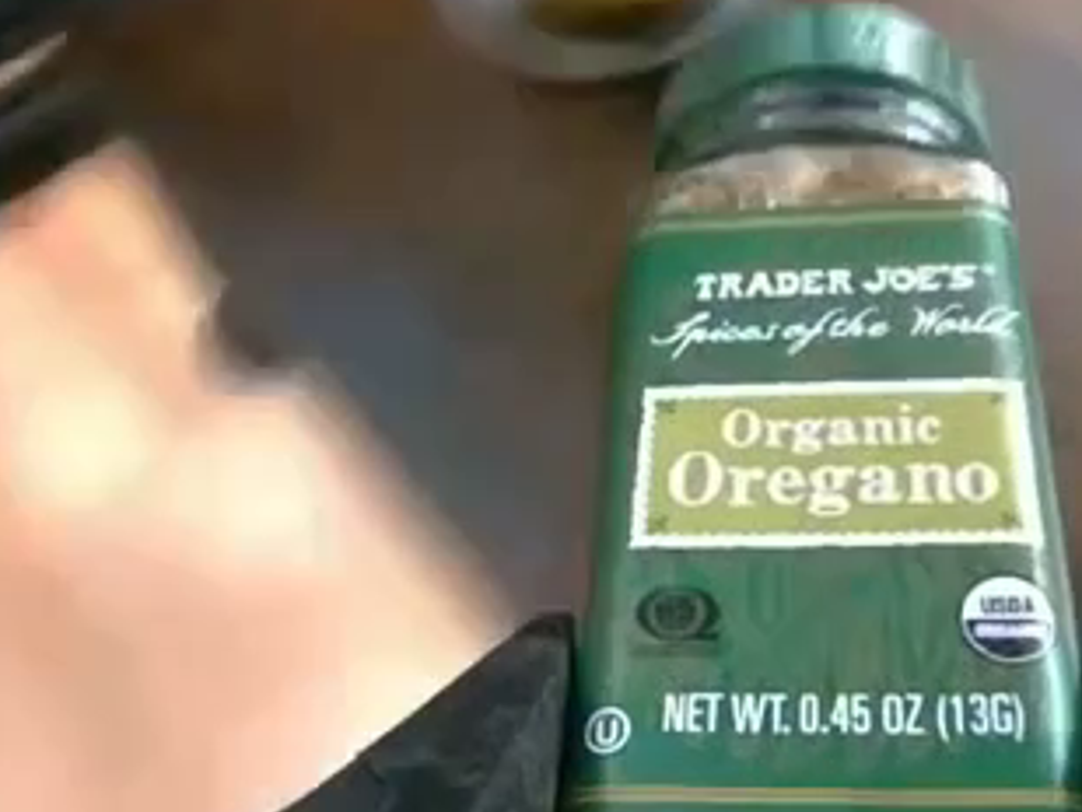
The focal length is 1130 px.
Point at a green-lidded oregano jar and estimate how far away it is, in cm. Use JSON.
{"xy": [831, 467], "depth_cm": 9.8}
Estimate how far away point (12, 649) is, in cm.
26.5
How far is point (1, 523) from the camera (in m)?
0.28
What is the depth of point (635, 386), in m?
0.11
